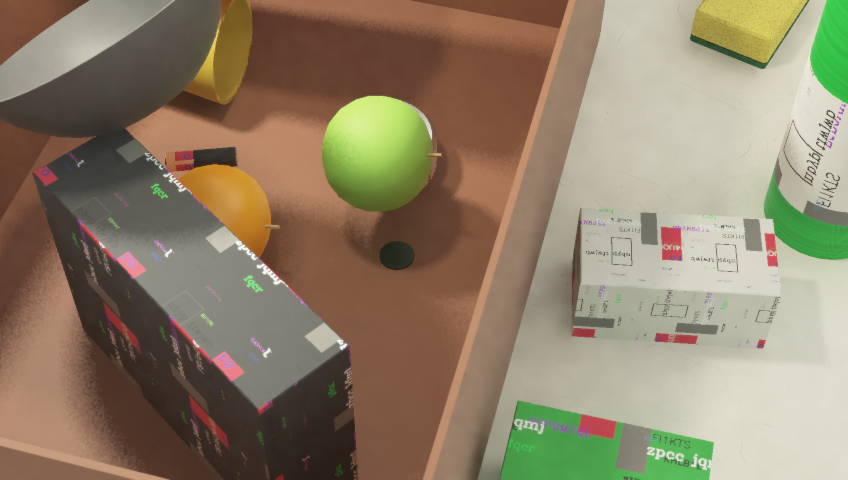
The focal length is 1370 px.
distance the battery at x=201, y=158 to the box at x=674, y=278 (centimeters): 34.3
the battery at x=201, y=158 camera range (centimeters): 97.8
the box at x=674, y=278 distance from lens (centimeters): 92.0
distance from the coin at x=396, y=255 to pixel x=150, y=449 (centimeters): 22.8
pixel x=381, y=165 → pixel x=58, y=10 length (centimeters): 30.1
